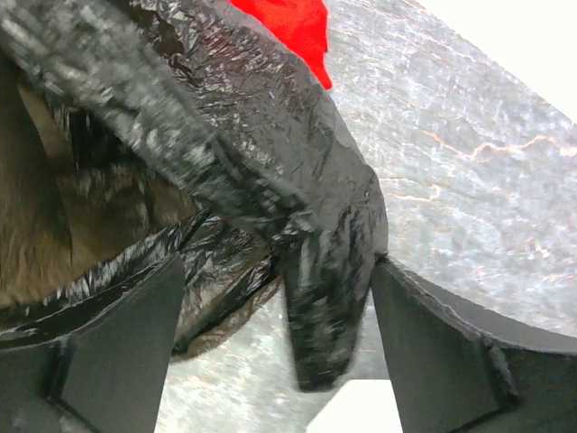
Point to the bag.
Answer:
[324,271]

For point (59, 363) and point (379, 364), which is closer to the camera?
point (59, 363)

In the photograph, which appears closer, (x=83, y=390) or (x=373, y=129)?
(x=83, y=390)

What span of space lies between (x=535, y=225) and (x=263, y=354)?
15.76 inches

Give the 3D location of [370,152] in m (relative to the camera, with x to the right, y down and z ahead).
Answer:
(0.100, -0.079, 0.482)

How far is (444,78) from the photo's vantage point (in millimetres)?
542

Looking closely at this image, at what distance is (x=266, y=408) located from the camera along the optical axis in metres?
0.381

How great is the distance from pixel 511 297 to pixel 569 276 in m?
0.102

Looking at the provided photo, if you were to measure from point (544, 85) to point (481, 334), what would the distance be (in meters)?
0.654

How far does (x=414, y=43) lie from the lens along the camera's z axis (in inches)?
21.35

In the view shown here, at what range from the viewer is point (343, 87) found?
1.619ft

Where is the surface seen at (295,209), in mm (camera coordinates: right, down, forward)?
(2, -2, 123)

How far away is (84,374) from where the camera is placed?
73 millimetres

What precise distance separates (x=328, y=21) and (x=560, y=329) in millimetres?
495

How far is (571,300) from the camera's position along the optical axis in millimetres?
511

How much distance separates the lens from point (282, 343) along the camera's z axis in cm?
40.0

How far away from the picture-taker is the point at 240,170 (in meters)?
0.117

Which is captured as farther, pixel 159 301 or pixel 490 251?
pixel 490 251
